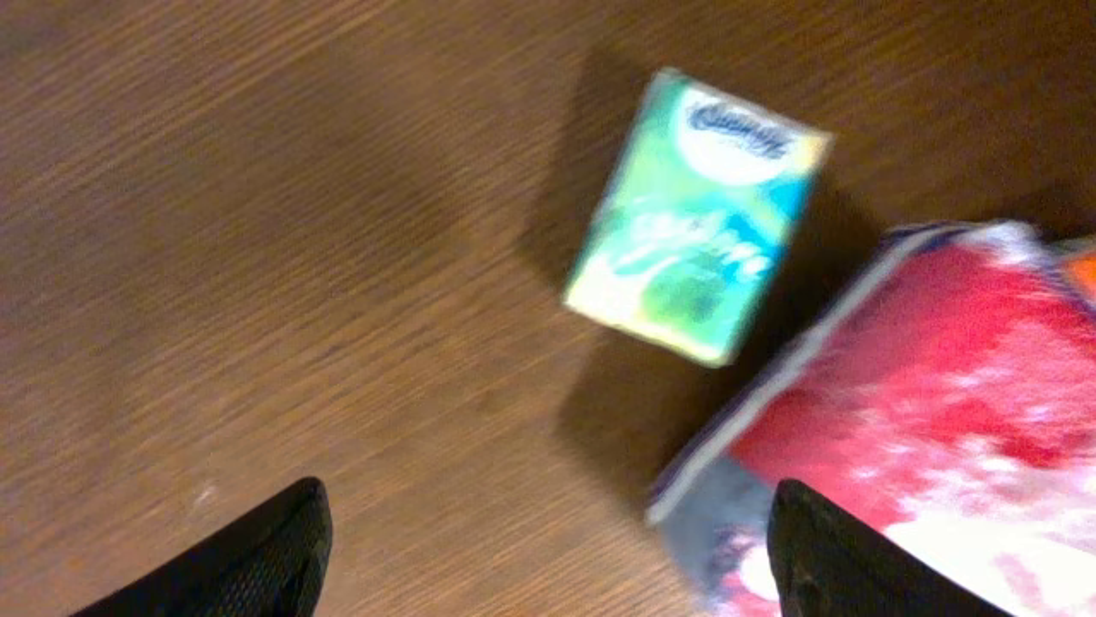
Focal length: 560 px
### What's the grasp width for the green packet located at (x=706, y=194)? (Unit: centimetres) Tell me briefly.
Width-wise, the green packet located at (x=706, y=194) comes in at 5.3cm.

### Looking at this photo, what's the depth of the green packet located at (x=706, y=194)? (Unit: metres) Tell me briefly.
The green packet located at (x=706, y=194) appears at a camera distance of 0.159m.

